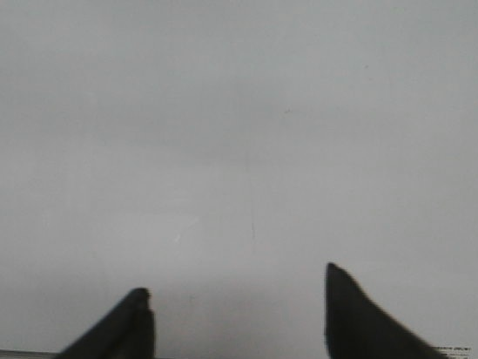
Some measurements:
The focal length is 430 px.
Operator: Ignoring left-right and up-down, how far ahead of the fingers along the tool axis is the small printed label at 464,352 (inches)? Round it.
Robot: Approximately 8in.
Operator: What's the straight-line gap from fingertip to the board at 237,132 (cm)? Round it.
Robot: 19cm, roughly.
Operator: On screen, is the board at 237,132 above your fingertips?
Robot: Yes.
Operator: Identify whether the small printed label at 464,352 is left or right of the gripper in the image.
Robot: Right, judging by the image.
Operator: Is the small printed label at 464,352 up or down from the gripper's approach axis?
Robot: Move down.
